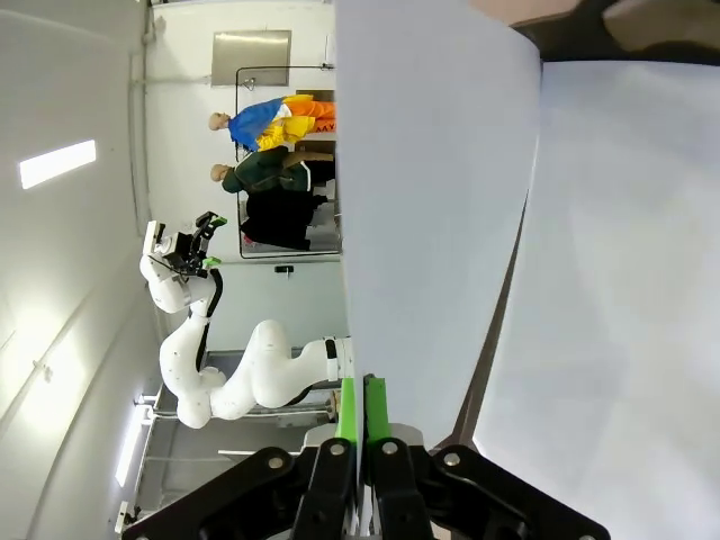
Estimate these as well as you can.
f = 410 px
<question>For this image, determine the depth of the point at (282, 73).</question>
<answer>385 cm</answer>
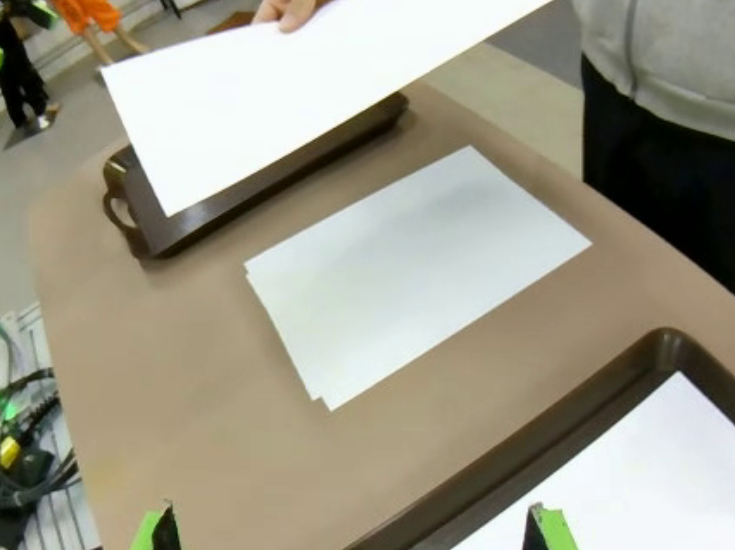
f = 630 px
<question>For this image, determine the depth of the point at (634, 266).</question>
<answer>55 cm</answer>
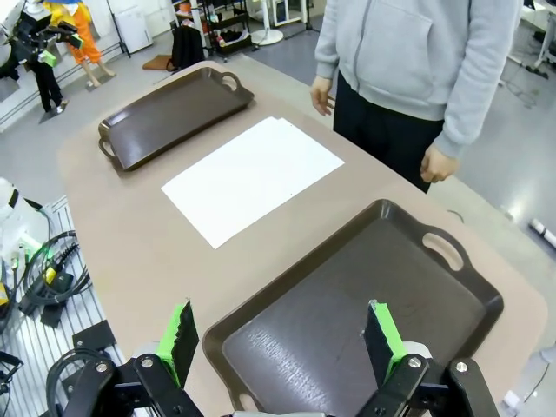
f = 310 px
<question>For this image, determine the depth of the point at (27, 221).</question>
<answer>67 cm</answer>
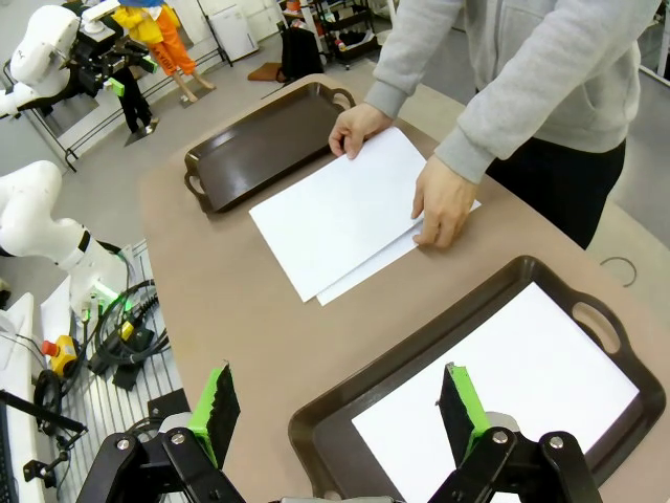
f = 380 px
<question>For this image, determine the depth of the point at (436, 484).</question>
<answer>35 cm</answer>
